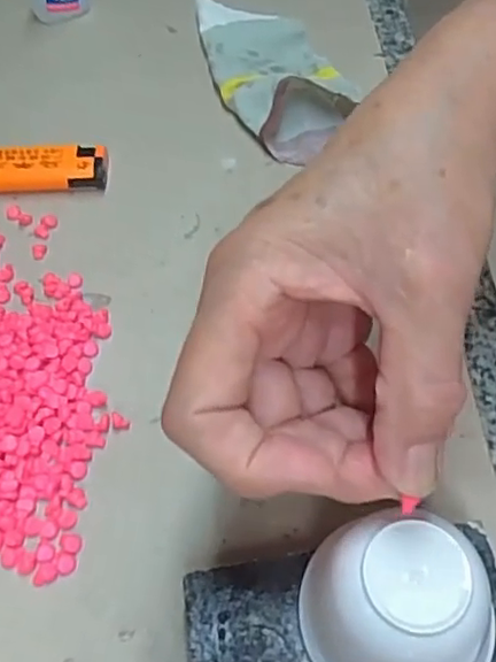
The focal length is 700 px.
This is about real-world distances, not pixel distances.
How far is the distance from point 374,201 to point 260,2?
320 mm

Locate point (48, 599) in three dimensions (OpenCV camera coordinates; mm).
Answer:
(-64, 86, 237)

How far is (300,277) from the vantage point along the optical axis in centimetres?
17.7

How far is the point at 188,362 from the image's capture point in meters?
0.18

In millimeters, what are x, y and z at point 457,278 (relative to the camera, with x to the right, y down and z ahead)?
(52, -13, 170)

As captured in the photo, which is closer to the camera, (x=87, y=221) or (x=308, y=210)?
(x=308, y=210)

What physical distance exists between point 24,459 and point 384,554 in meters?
0.14

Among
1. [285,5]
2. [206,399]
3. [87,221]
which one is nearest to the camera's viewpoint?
[206,399]

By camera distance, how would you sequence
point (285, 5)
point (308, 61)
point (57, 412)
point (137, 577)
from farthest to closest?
point (285, 5) → point (308, 61) → point (57, 412) → point (137, 577)

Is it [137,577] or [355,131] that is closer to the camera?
[355,131]

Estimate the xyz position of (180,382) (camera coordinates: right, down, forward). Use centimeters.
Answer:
(-1.7, 1.3, 17.9)

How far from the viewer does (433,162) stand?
0.570 ft

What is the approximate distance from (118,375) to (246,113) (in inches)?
6.47

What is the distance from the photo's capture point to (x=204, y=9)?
41.7 centimetres

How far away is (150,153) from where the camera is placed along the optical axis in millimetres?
361

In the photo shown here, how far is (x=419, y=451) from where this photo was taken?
0.18 meters

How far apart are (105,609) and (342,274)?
0.14 meters

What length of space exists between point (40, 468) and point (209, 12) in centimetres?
29.1

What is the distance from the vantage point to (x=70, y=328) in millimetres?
294

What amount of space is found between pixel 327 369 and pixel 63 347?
120 millimetres

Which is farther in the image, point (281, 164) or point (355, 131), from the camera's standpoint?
point (281, 164)

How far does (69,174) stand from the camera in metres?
0.34

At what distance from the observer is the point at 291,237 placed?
177 mm
